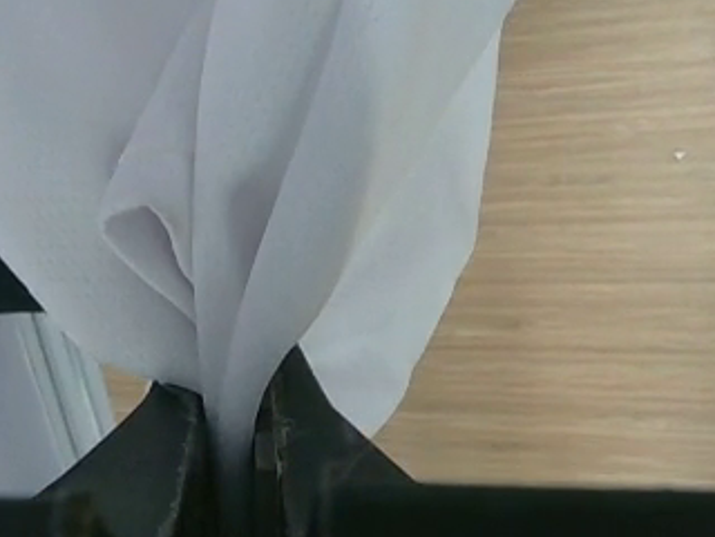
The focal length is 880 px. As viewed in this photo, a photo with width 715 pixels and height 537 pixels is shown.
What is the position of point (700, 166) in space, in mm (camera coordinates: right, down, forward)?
(131, -39, 351)

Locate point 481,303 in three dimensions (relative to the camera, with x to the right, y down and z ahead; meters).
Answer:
(0.054, 0.015, 0.397)

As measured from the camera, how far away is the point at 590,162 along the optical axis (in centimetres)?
35.8

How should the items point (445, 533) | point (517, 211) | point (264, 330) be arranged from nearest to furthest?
point (445, 533), point (264, 330), point (517, 211)

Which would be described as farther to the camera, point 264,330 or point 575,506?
point 264,330

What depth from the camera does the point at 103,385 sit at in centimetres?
50.0

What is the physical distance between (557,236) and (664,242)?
0.136 ft

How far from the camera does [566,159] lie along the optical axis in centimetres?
35.9

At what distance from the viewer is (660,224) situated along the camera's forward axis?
36.5 centimetres

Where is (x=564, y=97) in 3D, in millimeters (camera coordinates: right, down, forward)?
(79, -66, 347)

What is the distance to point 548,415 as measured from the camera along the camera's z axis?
1.375 feet

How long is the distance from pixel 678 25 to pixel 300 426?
10.94 inches

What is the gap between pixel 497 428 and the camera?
428 mm

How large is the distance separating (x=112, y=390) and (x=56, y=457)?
0.099 meters

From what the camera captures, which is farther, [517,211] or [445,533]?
[517,211]

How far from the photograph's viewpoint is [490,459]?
17.25 inches

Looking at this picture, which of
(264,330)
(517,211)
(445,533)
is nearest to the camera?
(445,533)

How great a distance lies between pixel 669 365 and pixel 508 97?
5.47 inches

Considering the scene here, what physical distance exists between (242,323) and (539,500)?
0.082 metres

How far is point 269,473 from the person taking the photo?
8.7 centimetres

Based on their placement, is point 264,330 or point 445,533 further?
point 264,330

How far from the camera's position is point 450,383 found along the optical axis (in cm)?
42.2

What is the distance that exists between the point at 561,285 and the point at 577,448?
0.287ft
